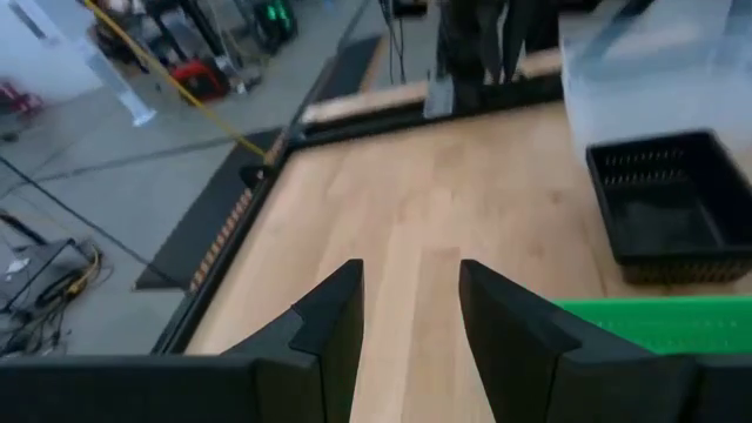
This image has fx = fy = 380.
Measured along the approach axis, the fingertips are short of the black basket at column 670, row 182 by 296 millimeters.
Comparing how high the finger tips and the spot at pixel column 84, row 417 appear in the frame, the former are higher.
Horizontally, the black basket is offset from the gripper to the right.
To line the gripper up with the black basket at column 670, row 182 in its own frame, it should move 300 millimeters right and 49 millimeters down.
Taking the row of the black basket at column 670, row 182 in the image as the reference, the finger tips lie below it.
